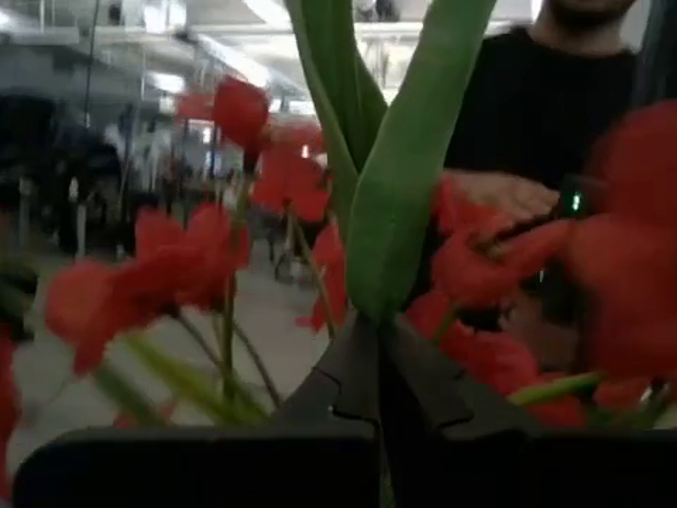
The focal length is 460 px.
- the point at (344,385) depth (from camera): 2.7 inches
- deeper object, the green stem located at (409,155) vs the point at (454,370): the green stem located at (409,155)
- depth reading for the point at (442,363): 3.1 inches
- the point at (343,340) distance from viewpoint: 3.5 inches
